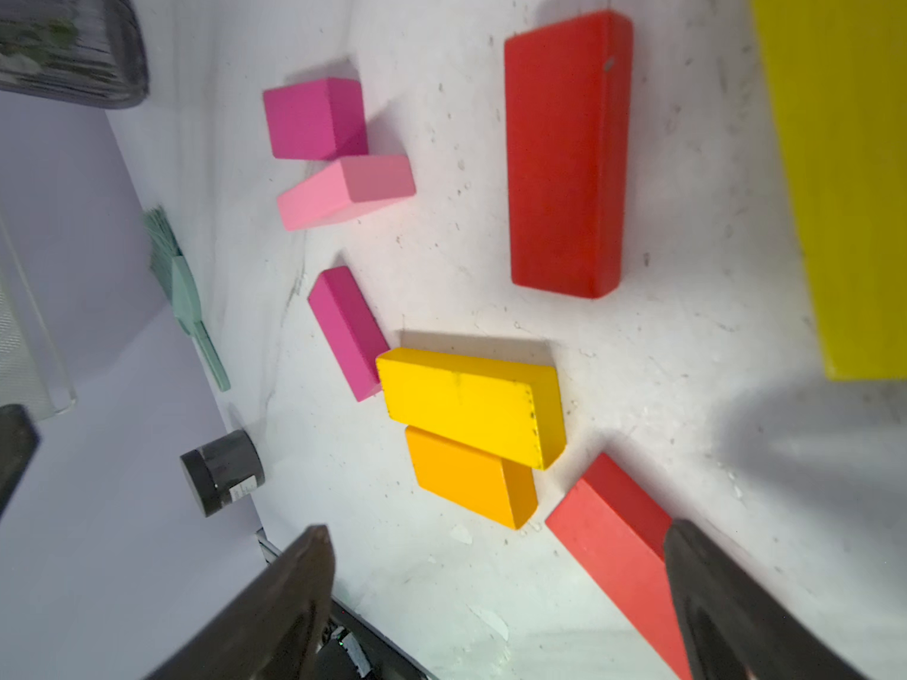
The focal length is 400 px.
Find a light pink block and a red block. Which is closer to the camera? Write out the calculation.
Light pink block: pixel (358, 185), depth ≈ 14.0 cm
Red block: pixel (568, 62), depth ≈ 9.0 cm
Comparison: 9.0 < 14.0
Answer: red block
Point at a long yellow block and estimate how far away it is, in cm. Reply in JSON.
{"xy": [485, 402], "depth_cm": 14.2}
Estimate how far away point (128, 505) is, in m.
0.510
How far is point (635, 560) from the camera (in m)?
0.117
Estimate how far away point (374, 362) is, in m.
0.194
